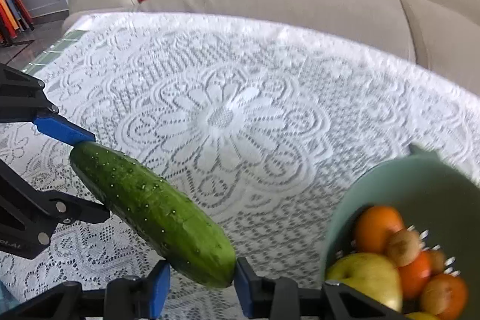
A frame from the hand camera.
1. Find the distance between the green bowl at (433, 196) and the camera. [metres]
0.180 metres
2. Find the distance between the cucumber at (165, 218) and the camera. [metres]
0.136 metres
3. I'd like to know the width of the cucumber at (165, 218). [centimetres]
3.1 centimetres
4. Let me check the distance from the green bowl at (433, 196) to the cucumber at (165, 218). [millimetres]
222 millimetres
